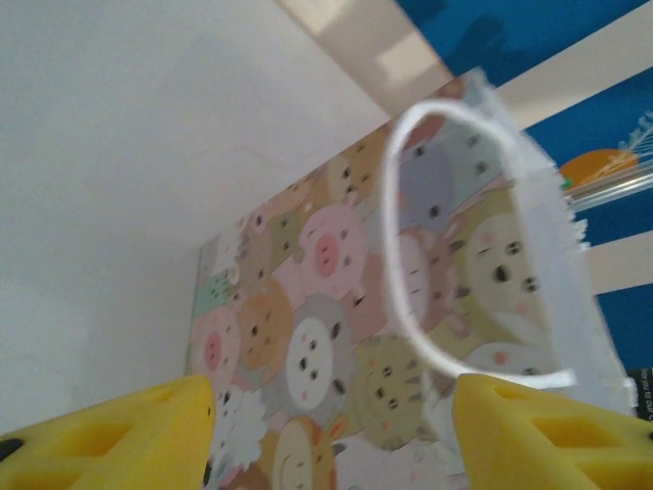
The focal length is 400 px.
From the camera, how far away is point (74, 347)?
265mm

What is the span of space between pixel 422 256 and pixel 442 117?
0.240 ft

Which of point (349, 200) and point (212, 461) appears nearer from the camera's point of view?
point (349, 200)

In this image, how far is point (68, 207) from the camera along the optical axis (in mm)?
290

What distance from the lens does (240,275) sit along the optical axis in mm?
314

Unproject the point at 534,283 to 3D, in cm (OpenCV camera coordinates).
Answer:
(7.9, 1.5, 15.2)

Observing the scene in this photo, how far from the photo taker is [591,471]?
5.7cm

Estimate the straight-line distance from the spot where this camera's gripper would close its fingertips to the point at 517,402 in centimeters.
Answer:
4.0

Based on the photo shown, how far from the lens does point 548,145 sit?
823 millimetres

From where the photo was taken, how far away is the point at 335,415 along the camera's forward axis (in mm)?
211

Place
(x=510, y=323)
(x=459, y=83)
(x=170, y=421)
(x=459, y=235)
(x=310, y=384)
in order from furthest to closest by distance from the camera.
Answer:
1. (x=310, y=384)
2. (x=459, y=83)
3. (x=459, y=235)
4. (x=510, y=323)
5. (x=170, y=421)

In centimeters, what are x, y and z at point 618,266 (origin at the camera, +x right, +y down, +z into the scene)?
(61.1, 4.7, 83.1)

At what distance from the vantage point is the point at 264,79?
50.8 cm

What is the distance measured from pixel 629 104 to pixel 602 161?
0.15 m

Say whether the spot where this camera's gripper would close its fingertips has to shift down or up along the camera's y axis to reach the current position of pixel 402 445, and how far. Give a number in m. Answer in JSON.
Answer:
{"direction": "down", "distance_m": 0.054}

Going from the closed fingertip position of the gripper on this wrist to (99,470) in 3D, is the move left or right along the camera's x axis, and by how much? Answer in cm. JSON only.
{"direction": "left", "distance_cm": 3.4}

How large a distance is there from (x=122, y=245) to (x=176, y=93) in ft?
0.57

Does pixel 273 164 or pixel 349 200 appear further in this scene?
pixel 273 164

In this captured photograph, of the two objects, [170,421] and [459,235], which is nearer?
[170,421]

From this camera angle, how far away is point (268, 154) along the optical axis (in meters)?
0.47

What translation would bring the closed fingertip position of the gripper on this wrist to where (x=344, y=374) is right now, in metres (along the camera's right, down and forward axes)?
(0.008, 0.035, 0.122)

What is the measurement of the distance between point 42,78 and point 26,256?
145 millimetres

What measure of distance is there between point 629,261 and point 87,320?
3.163 feet

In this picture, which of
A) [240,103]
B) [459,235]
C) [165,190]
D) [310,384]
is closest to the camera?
[459,235]

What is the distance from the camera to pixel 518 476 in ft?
0.21

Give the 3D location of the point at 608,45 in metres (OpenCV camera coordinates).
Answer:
(0.450, -0.318, 0.635)

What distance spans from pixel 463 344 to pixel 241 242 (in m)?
0.21
